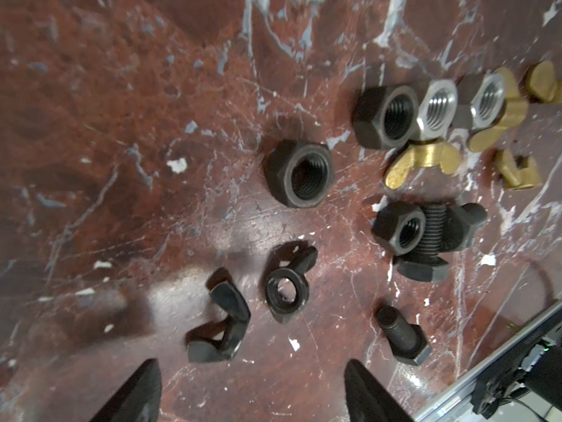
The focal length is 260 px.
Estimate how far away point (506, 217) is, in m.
0.203
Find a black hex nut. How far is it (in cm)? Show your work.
Position in the image: (277, 171)
Endpoints: (263, 170), (333, 179)
Apparent size = sqrt((333 - 263)**2 + (179 - 170)**2) = 71 px
True size ~ 2.8 cm
Depth = focal length * true size / apparent size = 260 * 2.8 / 71 = 10.3 cm
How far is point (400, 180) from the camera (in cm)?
13.2
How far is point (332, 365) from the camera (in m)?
0.172
